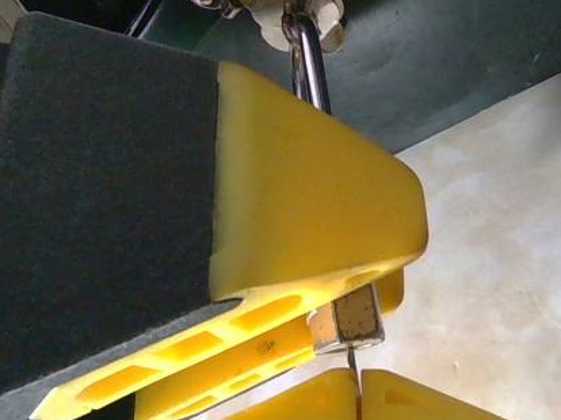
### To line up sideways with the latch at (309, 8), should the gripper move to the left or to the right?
Left

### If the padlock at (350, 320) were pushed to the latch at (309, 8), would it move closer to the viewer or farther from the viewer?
Farther

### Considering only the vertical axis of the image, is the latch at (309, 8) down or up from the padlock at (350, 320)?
Up

